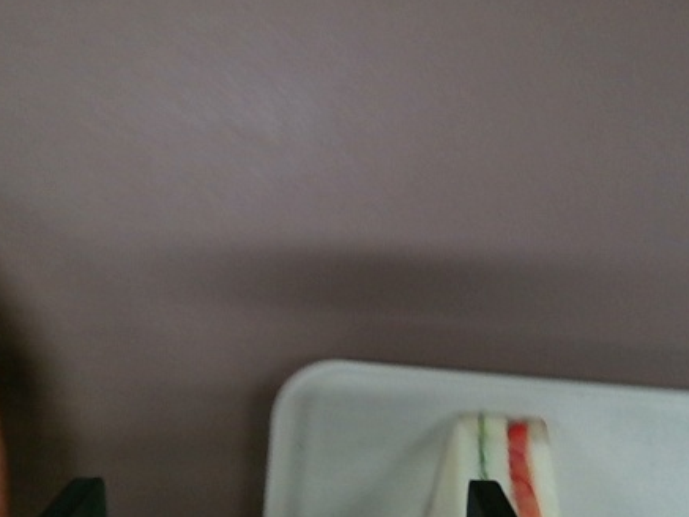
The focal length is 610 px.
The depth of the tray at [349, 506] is 33 centimetres.
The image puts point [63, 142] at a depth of 30 centimetres.
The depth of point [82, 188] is 30 centimetres.
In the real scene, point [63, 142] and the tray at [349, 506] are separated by 24 centimetres, point to point.
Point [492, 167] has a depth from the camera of 31 centimetres.
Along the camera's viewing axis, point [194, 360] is 32 centimetres out.
